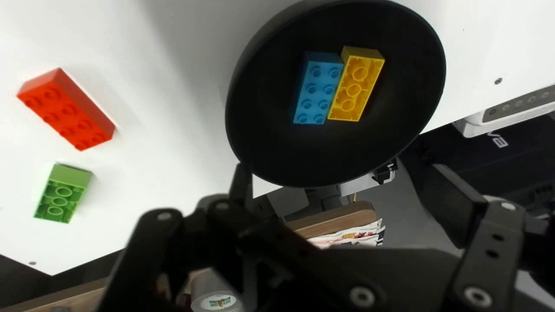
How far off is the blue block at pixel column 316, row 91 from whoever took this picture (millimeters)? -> 269 millimeters
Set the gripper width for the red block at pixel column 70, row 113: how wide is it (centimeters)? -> 3.7 centimeters
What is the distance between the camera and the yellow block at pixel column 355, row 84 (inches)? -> 10.5 inches
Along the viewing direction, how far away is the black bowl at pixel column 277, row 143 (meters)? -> 0.300 meters
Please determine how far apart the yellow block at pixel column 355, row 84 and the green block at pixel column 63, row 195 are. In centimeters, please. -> 29.1 centimeters
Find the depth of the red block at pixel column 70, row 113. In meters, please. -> 0.251 meters
